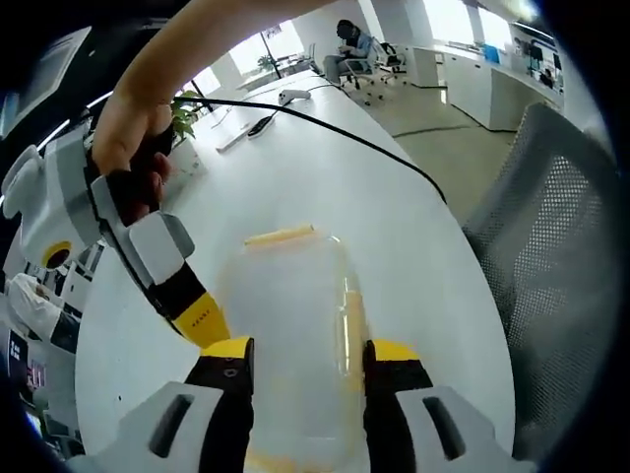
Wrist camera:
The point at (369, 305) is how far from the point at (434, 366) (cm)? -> 8.7 cm
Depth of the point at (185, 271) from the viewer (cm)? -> 9.4 cm
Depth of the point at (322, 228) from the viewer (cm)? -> 25.5 cm
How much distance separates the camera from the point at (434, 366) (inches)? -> 5.3 in
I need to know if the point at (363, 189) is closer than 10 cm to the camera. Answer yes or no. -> no
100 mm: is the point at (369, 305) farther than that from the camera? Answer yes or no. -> yes
